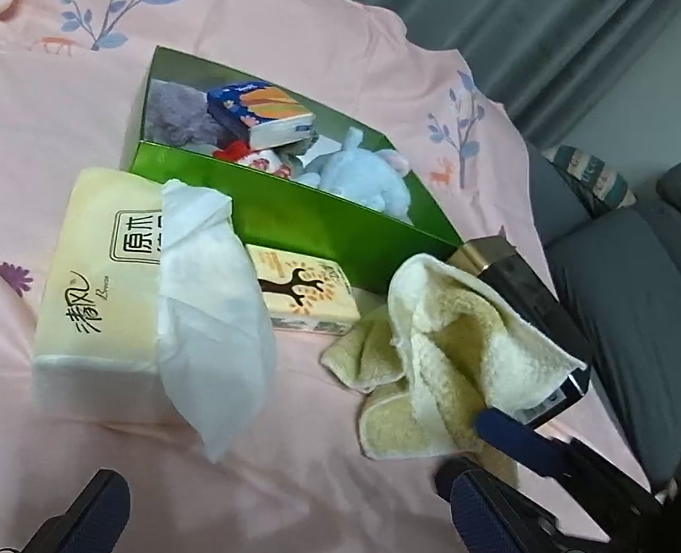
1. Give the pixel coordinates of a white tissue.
209,328
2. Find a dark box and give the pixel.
531,294
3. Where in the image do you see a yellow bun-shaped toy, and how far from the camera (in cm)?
There isn't a yellow bun-shaped toy in this view.
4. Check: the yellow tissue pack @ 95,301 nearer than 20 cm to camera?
Yes.
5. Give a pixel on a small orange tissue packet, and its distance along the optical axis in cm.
303,294, 25.1 cm
